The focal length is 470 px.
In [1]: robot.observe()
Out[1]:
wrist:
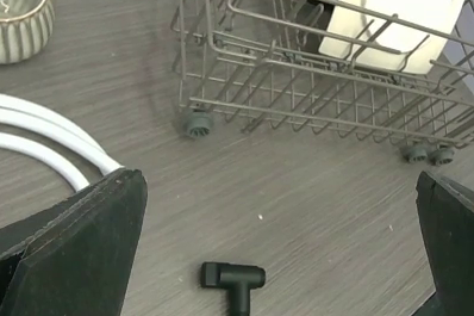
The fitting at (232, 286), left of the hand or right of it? left
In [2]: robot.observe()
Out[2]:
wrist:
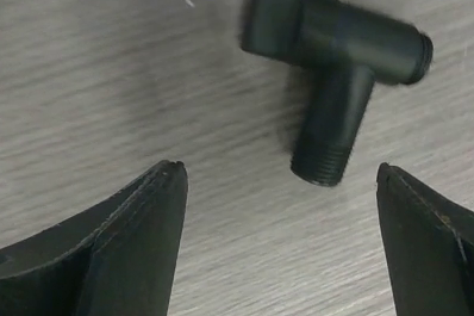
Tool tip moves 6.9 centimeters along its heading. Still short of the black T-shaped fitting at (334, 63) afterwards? No.
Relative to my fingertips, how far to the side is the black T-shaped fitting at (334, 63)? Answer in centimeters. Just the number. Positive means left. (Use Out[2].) -1.7
